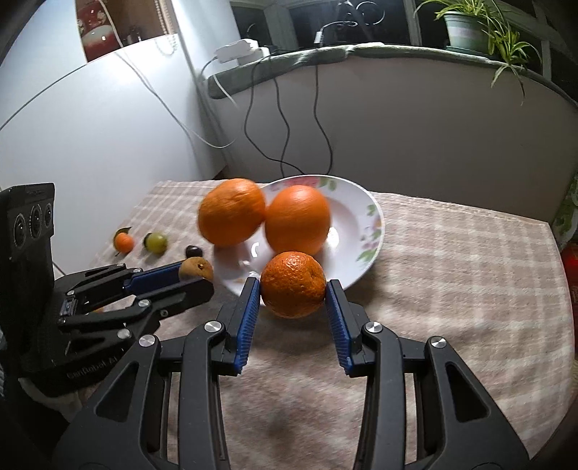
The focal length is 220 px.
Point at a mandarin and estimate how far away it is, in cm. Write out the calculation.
Position in the image: (293, 285)
Opposite edges: (292, 251), (292, 319)
Apparent size = 319 − 251 = 68 px
True size ≈ 3.7 cm
Depth = focal length × true size ÷ apparent size = 220 × 3.7 ÷ 68 = 12.0 cm
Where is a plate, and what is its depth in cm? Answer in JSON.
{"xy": [365, 213], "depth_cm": 22.3}
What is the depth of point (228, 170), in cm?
76.6
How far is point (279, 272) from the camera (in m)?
0.115
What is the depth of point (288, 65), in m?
0.423
